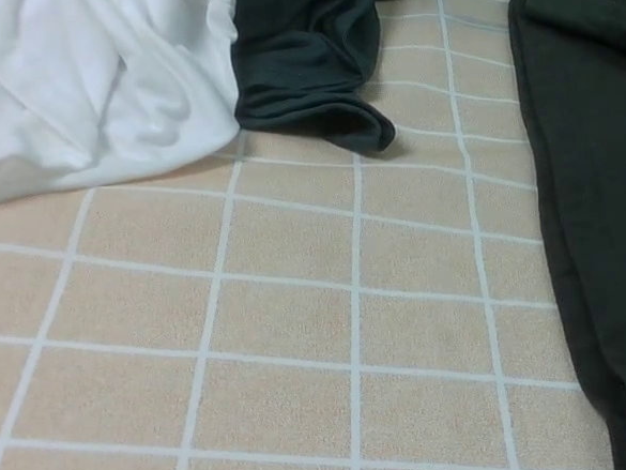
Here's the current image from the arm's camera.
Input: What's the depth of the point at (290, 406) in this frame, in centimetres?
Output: about 29.4 cm
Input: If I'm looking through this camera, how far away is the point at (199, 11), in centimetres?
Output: about 43.5 cm
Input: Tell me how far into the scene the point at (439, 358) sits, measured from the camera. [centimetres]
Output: about 31.7 cm
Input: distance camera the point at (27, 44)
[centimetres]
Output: about 40.9 cm
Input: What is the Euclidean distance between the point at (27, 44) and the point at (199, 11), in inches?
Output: about 2.8 in
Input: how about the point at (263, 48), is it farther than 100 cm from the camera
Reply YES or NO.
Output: NO
